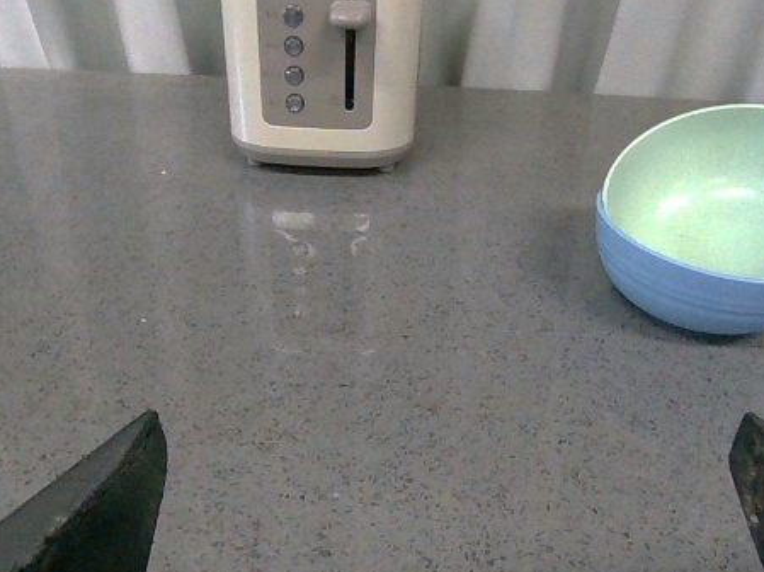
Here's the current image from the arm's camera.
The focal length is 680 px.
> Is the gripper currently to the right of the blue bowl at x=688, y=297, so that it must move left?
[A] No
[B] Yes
[A] No
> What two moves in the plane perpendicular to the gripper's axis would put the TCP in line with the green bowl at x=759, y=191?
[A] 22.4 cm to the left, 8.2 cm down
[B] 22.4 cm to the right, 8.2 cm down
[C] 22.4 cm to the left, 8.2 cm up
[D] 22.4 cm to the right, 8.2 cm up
[B] 22.4 cm to the right, 8.2 cm down
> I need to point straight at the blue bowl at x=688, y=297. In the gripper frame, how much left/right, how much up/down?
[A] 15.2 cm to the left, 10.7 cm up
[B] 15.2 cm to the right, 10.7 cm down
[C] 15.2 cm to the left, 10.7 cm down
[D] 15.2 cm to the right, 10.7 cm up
[B] 15.2 cm to the right, 10.7 cm down
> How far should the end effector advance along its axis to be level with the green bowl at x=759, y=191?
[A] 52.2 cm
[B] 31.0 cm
[B] 31.0 cm
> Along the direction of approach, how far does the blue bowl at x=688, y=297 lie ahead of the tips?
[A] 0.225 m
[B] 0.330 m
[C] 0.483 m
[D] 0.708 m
[A] 0.225 m
